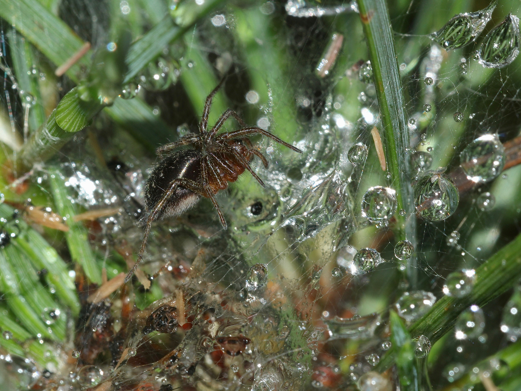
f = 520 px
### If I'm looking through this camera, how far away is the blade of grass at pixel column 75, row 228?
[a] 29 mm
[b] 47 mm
a

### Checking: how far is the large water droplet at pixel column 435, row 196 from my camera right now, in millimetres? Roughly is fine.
24 mm

